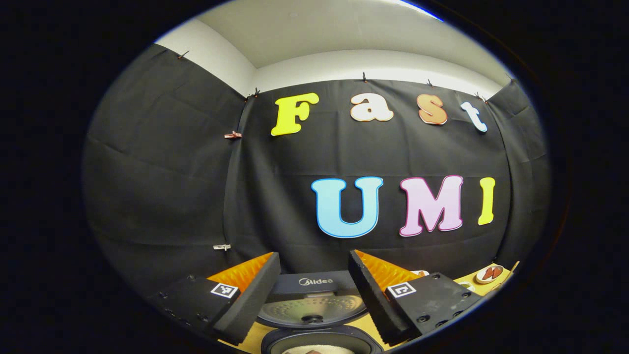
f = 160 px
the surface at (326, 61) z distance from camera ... 95.5 centimetres
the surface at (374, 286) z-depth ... 7.1 centimetres
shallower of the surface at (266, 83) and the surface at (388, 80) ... the surface at (388, 80)
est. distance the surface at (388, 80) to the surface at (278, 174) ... 98.0 centimetres
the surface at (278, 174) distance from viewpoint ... 82.1 centimetres
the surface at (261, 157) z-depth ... 85.2 centimetres
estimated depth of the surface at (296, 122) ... 85.4 centimetres
